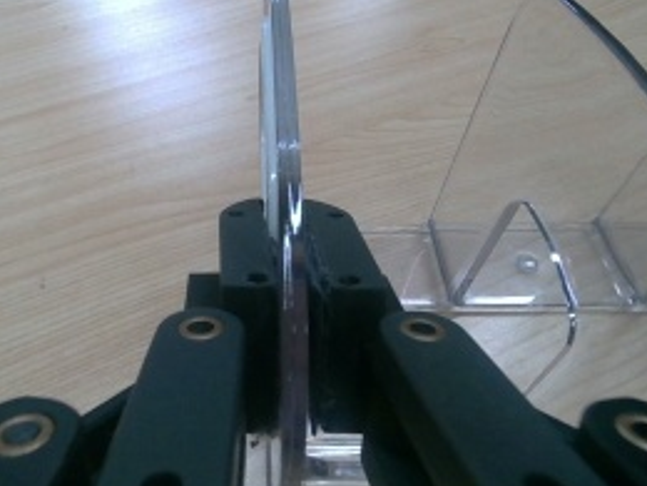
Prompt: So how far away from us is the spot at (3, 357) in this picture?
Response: The spot at (3, 357) sits about 203 mm away.

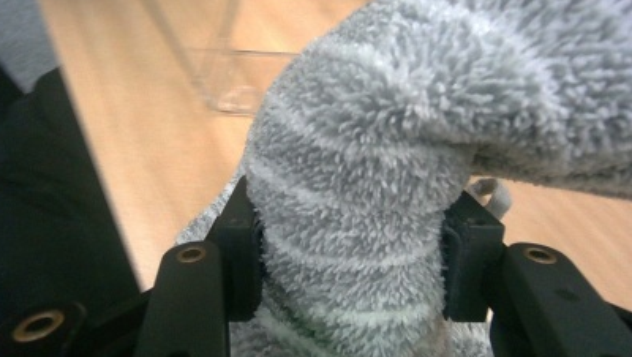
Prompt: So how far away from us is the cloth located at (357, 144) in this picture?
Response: The cloth located at (357, 144) sits about 67 mm away.

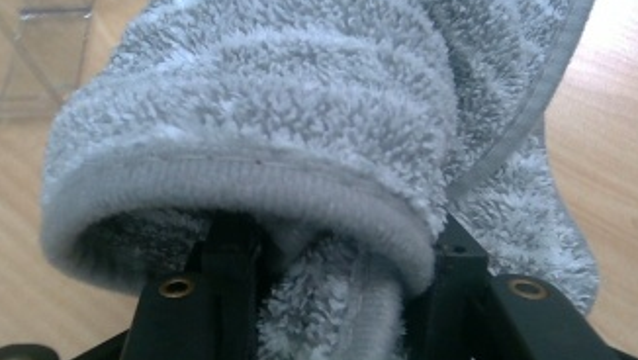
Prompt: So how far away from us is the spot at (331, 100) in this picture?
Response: The spot at (331, 100) sits about 67 mm away.

